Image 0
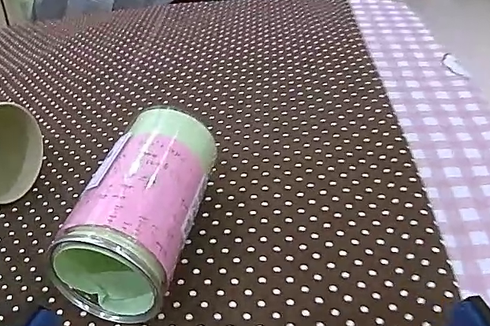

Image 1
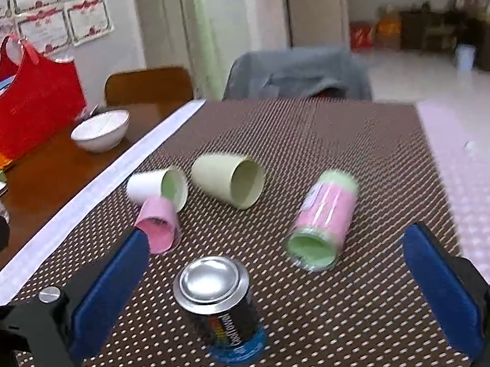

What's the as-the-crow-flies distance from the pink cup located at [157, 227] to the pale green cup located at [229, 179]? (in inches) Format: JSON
{"answer_in": 5.3}
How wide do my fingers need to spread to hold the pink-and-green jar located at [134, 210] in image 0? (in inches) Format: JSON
{"answer_in": 2.5}
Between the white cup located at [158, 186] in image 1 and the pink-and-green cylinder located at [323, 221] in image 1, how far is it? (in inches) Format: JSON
{"answer_in": 10.1}
